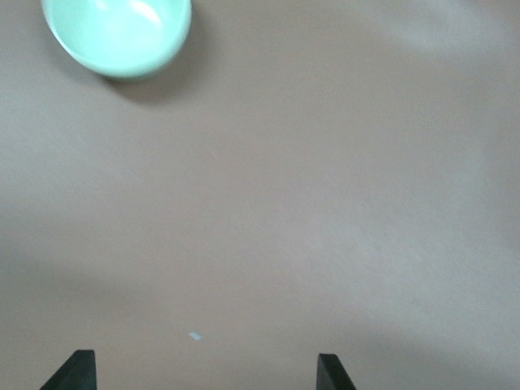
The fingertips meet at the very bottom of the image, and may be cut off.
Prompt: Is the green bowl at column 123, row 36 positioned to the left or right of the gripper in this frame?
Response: Left.

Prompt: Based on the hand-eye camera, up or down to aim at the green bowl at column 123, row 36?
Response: Up.

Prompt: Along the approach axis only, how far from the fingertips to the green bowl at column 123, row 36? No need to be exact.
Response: Around 257 millimetres.

